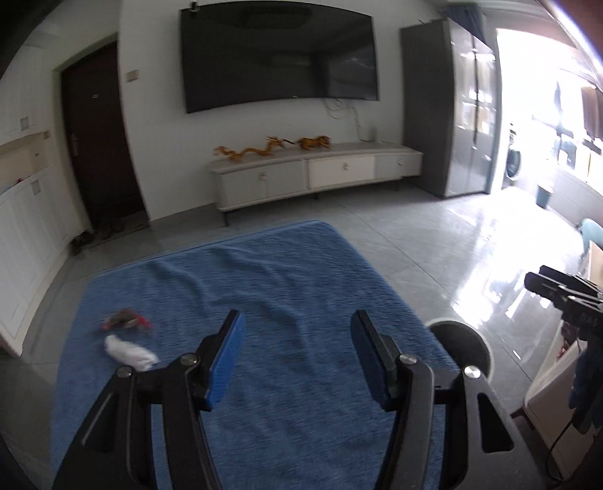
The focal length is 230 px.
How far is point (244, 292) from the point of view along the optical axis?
0.36 meters

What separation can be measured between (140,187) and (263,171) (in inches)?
38.16

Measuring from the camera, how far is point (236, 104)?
1.33 metres

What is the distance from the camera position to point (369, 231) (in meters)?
1.38

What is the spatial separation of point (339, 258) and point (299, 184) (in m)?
1.26

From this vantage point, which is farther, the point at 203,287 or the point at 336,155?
the point at 336,155

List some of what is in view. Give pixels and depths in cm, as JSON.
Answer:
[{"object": "red-and-grey wrapper", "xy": [124, 319], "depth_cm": 29.1}, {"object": "blue cloth-covered table", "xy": [286, 287], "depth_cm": 36.6}, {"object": "crumpled white paper", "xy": [130, 353], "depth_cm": 24.1}]

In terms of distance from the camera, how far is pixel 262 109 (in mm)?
1416

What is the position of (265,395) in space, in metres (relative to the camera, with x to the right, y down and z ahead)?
(-0.036, 0.159, 0.223)

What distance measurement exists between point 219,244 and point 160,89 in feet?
4.86

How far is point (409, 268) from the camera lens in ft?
3.52

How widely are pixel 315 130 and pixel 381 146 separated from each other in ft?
1.96

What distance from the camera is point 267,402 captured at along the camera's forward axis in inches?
8.53

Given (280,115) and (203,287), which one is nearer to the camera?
(203,287)

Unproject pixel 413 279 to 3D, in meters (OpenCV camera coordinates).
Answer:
(0.556, 0.123, 1.009)

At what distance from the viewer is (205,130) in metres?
1.36

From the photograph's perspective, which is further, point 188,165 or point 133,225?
point 133,225

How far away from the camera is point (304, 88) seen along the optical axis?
4.593 ft
